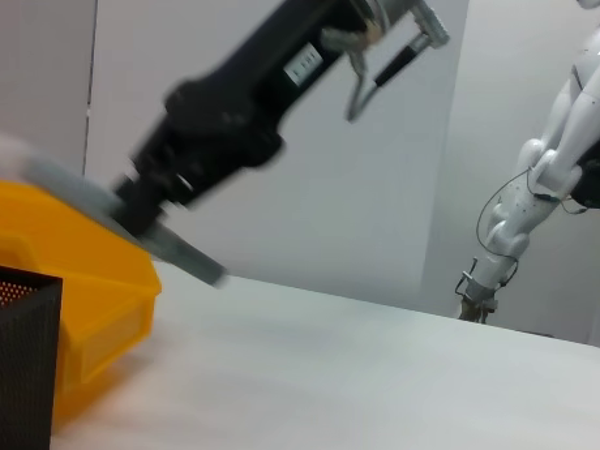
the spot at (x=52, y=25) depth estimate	80.7cm
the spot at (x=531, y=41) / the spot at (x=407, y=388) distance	198.9cm
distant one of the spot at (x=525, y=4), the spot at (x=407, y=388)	The spot at (x=525, y=4)
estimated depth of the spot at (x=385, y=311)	83.8cm
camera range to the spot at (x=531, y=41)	240.7cm
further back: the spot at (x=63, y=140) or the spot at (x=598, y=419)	The spot at (x=63, y=140)
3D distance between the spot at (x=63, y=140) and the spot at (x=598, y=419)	60.1cm
